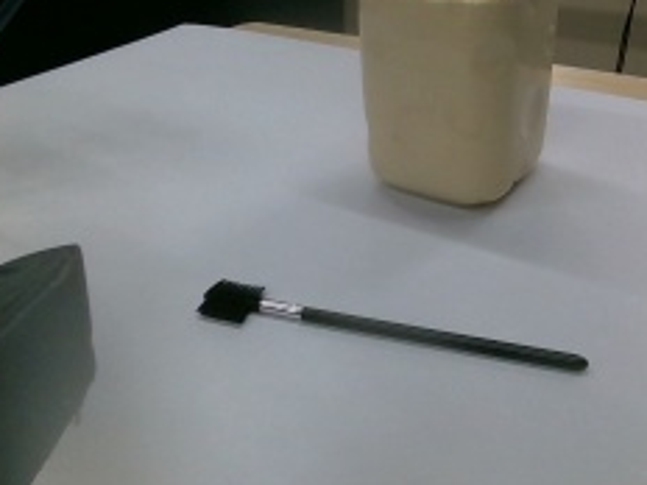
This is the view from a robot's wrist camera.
### does pixel (522, 324) sit closer to the lens than pixel (12, 413) does
No.

### What's the distance to the cup at (455, 82) from the camera position? Answer in a sentence.
The camera is 0.279m from the cup at (455, 82).

### Compute the depth of the brush at (394, 327) in camera coordinates. Tell me briefly.
Roughly 0.251m.

### How far does pixel (54, 229) lie from the point of view of this shot? Tell me briefly.
Around 0.347m.

### Need the closer of pixel (199, 40) and pixel (252, 310) to the camera. Answer in a sentence.
It looks like pixel (252, 310) is nearer.

### Which is the far one, pixel (330, 216) or pixel (165, 302)? Answer in a sentence.
My answer is pixel (330, 216).

